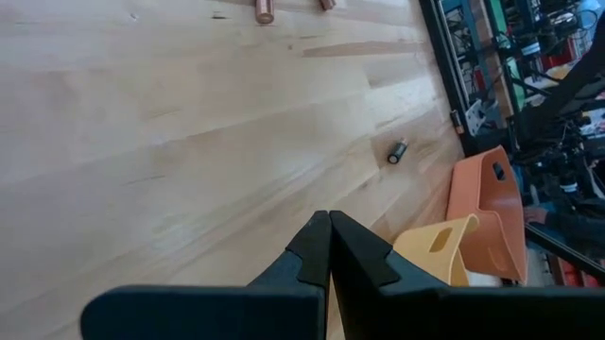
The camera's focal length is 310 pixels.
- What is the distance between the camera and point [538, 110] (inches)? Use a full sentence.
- From the lens, point [538, 110] is about 20.7 inches away.
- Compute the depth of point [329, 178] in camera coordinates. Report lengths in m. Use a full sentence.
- The distance from the camera to point [329, 178] is 0.278 meters.
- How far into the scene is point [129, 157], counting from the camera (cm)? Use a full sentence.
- From the viewpoint of this photo, point [129, 157] is 15.6 centimeters away.
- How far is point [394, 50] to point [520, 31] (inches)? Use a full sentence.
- A straight line from point [394, 50] to point [520, 31] would be 56.9 inches long.
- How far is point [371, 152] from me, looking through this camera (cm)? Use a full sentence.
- Point [371, 152] has a depth from the camera of 34.5 centimeters.
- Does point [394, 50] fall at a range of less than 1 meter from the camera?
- yes
